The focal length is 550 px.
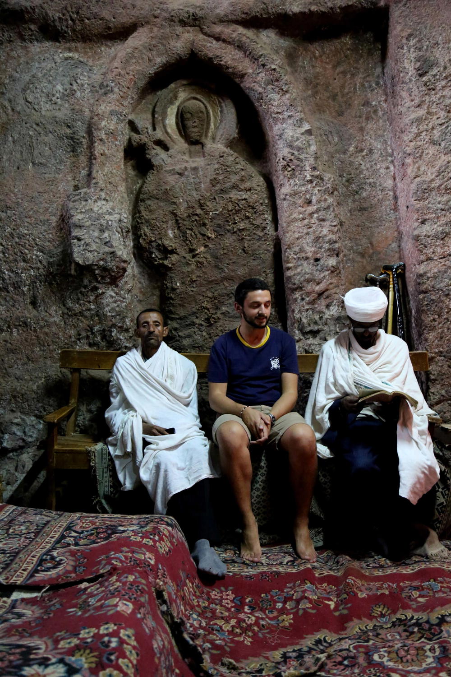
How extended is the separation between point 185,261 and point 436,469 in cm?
272

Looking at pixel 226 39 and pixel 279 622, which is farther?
pixel 226 39

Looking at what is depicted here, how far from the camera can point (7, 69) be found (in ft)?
16.3

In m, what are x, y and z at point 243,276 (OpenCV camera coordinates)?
(0.16, -0.54, 4.86)

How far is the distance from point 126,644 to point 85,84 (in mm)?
4663

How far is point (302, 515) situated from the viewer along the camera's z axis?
125 inches

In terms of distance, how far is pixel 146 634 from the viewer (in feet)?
5.85

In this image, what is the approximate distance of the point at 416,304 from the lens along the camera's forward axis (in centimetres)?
444

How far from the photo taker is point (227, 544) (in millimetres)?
3297

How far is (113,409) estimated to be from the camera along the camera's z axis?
12.2 feet

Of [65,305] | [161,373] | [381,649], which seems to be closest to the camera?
[381,649]

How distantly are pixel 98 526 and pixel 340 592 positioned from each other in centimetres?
120

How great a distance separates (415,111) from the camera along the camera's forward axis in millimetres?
4695

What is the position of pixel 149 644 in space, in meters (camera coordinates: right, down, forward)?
(-0.24, 0.98, 1.76)

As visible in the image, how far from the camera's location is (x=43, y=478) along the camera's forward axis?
13.9 ft

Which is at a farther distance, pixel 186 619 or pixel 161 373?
pixel 161 373

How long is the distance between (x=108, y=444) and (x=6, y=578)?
4.73 ft

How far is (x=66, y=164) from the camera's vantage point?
4797mm

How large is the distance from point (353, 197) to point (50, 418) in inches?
129

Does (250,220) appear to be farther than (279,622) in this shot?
Yes

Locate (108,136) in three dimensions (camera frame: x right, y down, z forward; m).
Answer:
(-1.01, -1.74, 4.77)

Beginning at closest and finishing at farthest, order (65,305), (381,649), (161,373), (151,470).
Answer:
(381,649) → (151,470) → (161,373) → (65,305)

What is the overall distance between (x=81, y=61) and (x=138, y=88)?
60cm
